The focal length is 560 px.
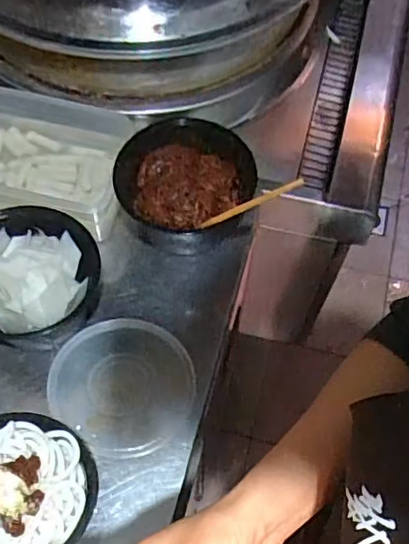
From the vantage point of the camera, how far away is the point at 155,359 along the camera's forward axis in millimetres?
691

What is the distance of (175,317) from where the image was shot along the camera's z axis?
723 mm

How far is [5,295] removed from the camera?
64.2 cm

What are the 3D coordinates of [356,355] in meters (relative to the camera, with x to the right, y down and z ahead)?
(0.115, 0.066, 0.419)

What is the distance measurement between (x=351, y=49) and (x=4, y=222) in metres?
0.78

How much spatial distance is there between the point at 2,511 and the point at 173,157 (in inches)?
18.82

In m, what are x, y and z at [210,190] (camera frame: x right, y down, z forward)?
(0.007, -0.089, 0.714)

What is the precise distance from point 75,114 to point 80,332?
1.032ft

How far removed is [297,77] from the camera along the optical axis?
111.3 centimetres

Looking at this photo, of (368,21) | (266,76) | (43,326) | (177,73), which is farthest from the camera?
(368,21)

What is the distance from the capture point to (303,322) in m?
1.17

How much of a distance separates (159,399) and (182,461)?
0.277ft

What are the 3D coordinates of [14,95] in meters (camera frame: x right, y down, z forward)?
(-0.250, -0.219, 0.797)

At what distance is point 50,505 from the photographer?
0.53m

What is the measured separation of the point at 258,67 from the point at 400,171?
1.26m

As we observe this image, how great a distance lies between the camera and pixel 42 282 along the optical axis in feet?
2.12

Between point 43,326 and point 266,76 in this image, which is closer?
point 43,326

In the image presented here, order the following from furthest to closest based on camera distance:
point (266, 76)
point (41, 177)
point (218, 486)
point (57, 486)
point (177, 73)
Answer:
point (218, 486) → point (266, 76) → point (177, 73) → point (41, 177) → point (57, 486)

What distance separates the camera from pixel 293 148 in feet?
4.16

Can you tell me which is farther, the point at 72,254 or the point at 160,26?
the point at 160,26

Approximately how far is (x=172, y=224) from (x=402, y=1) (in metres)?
0.81

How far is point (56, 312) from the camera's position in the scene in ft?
2.06

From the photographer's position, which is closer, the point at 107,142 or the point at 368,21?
the point at 107,142
